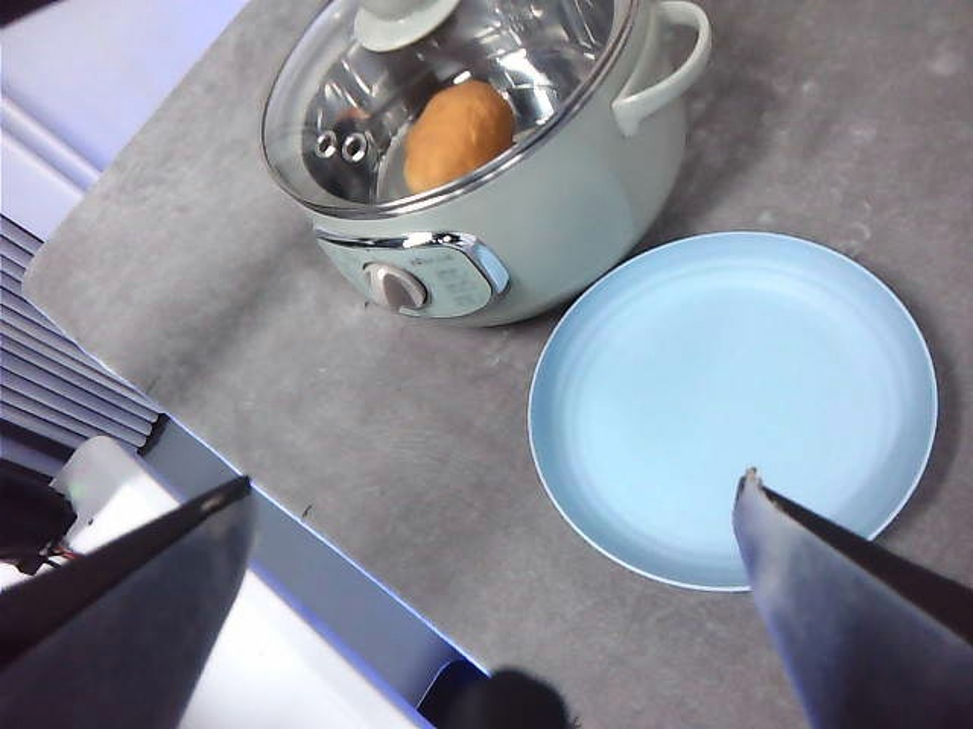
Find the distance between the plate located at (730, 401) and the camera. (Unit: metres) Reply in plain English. In this image, the depth of the plate located at (730, 401) is roughly 0.369 metres.
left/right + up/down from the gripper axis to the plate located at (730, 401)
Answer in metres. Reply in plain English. Aligning the claw with the plate located at (730, 401) in the gripper frame takes 0.125 metres right and 0.081 metres down.
